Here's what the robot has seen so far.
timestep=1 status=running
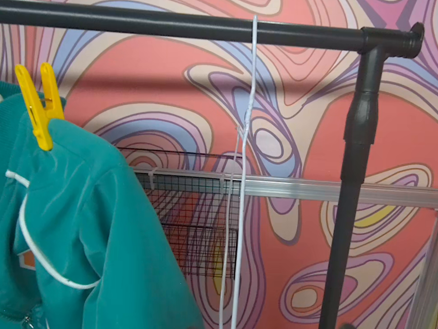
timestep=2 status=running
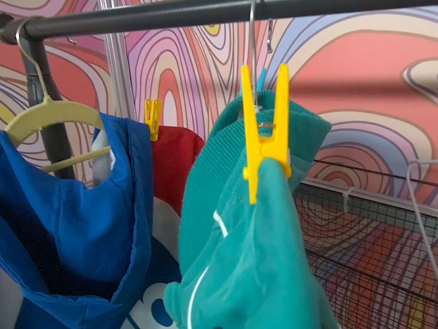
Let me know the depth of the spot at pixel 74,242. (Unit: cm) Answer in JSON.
{"value_cm": 33.5}
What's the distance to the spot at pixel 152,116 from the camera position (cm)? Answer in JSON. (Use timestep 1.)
{"value_cm": 60.8}
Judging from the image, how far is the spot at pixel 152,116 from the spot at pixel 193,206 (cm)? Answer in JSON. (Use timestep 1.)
{"value_cm": 18.6}
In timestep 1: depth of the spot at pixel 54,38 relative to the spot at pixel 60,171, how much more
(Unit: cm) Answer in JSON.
{"value_cm": 35.7}
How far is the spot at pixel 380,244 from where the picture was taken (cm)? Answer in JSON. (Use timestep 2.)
{"value_cm": 47.8}
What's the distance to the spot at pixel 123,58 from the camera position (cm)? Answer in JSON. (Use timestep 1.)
{"value_cm": 58.6}
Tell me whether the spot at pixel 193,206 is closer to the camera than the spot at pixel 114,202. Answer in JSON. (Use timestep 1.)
{"value": false}
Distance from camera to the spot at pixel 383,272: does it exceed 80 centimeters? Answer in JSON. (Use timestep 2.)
{"value": false}
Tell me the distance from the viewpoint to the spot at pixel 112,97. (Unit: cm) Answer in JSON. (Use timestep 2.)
{"value_cm": 84.5}
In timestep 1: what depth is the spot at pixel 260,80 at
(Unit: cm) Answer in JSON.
{"value_cm": 55.4}
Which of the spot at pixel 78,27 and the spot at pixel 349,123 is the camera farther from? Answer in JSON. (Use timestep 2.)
{"value": "spot at pixel 349,123"}
